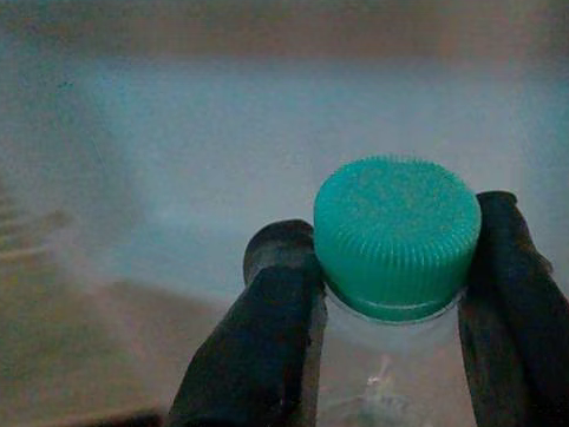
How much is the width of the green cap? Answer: 0.028 metres.
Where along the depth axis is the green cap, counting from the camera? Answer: 0.082 metres.
